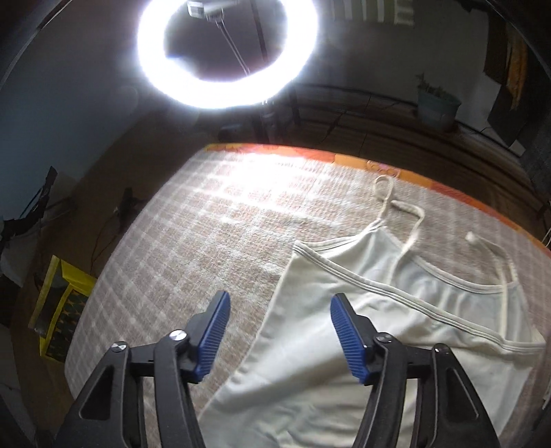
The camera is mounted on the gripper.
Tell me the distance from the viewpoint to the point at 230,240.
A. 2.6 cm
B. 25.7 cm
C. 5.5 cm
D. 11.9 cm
B. 25.7 cm

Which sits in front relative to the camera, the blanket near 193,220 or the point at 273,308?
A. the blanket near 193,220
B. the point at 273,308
B. the point at 273,308

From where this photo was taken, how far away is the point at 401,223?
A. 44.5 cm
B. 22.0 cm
B. 22.0 cm

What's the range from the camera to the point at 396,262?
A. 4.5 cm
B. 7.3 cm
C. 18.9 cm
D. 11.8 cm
C. 18.9 cm

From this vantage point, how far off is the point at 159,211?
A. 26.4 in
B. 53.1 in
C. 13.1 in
C. 13.1 in

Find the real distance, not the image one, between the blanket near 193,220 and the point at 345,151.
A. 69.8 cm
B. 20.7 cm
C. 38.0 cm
A. 69.8 cm

